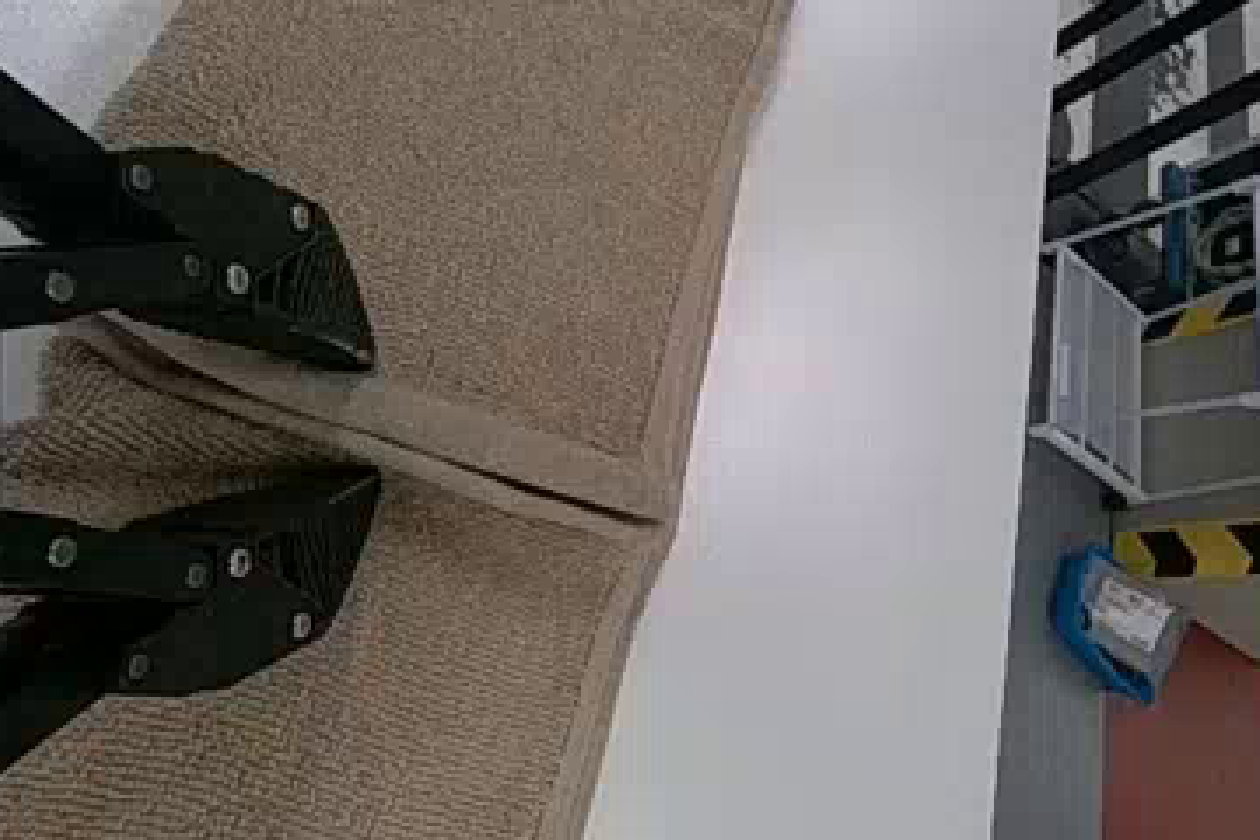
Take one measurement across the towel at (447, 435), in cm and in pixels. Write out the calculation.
Physical span ≈ 16.6 cm
Endpoints: (50, 346), (678, 487)
Apparent span = √((678 − 50)² + (487 − 346)²) = 644 px
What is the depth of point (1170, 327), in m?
2.01
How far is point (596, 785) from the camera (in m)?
0.22
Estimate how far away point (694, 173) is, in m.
0.27
